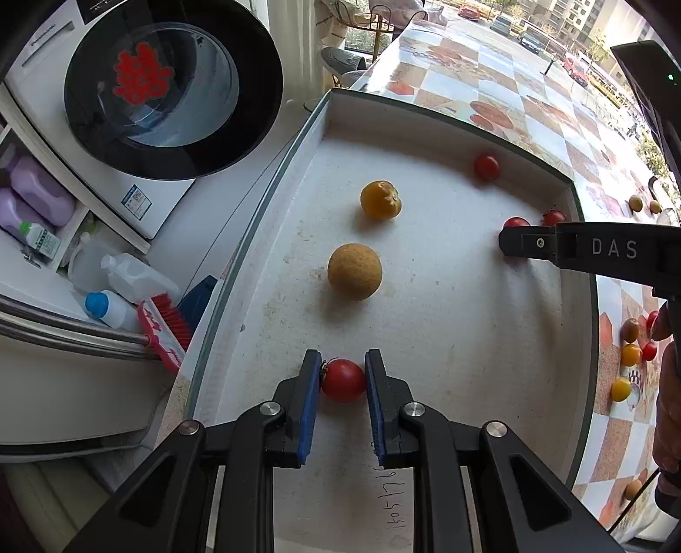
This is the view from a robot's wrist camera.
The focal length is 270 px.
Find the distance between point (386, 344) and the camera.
Roughly 0.13 metres.
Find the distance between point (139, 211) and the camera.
Roughly 0.62 metres.
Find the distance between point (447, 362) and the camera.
Roughly 0.13 metres.
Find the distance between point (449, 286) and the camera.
Roughly 0.14 metres.
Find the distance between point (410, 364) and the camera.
Roughly 0.13 metres.
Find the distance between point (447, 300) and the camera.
Roughly 0.14 metres.
